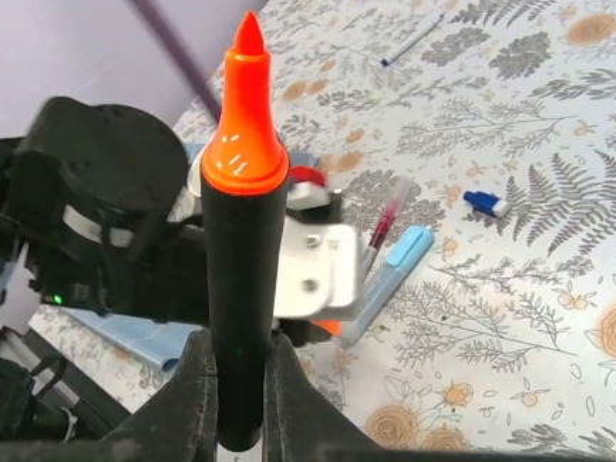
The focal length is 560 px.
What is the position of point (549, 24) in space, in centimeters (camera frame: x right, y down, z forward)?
(23.4, -20.0, 58.7)

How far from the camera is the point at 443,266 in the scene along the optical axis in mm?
472

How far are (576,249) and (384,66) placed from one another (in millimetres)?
362

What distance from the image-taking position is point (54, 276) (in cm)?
27.1

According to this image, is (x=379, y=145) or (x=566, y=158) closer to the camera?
(x=566, y=158)

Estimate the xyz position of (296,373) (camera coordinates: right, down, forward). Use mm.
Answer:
(-2, 29, 111)

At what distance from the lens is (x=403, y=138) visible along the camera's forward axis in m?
0.599

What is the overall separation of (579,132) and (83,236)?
411 millimetres

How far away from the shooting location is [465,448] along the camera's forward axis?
0.380 meters

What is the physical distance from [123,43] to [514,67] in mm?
597

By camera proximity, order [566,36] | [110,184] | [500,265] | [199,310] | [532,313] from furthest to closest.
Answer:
1. [566,36]
2. [500,265]
3. [532,313]
4. [199,310]
5. [110,184]

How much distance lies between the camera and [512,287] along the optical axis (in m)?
0.427

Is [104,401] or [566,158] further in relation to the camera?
[104,401]

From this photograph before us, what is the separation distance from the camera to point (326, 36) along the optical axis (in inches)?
32.39

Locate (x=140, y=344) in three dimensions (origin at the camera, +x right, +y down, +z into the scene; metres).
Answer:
(-0.185, 0.125, 0.592)

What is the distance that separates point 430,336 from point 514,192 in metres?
0.142

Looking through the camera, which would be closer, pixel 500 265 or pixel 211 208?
pixel 211 208

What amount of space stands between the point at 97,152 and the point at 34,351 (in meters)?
0.627

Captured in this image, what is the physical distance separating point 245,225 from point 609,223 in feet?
1.285

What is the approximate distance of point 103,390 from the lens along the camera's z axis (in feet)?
1.980

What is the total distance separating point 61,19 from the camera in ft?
2.664

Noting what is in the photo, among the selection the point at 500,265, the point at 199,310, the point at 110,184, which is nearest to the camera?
the point at 110,184

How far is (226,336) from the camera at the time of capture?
11.5 cm
